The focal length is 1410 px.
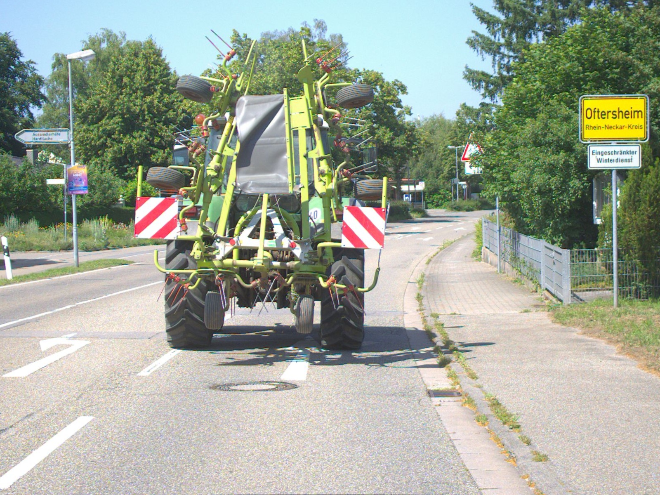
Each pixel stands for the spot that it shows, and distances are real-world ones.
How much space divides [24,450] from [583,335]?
32.1 feet

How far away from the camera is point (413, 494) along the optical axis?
26.4 feet

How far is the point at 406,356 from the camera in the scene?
16026mm

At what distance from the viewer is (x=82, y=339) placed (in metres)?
17.6

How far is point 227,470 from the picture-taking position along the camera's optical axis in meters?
8.80

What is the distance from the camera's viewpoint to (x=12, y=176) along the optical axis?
74715 mm

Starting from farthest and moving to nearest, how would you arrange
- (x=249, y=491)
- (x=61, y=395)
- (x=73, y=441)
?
(x=61, y=395), (x=73, y=441), (x=249, y=491)

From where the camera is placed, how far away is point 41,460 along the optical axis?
355 inches

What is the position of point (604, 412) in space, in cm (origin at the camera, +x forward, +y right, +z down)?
(1092, 211, 126)

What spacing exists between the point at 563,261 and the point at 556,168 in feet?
6.81

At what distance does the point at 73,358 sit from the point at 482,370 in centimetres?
455

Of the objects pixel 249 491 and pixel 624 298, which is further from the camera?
pixel 624 298

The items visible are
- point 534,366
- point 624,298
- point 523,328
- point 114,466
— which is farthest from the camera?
point 624,298

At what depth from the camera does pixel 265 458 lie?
9.26m

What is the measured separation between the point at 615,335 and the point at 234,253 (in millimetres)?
5281

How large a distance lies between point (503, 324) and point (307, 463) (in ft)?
36.6

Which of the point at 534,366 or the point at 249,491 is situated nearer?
the point at 249,491

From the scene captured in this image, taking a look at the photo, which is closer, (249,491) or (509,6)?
(249,491)

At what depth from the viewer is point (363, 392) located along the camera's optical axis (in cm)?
1284

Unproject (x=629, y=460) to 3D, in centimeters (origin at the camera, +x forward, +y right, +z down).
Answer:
(887, 187, 133)

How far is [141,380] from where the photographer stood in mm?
13487

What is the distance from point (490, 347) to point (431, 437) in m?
6.47

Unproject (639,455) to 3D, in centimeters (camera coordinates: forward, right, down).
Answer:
(895, 195, 131)
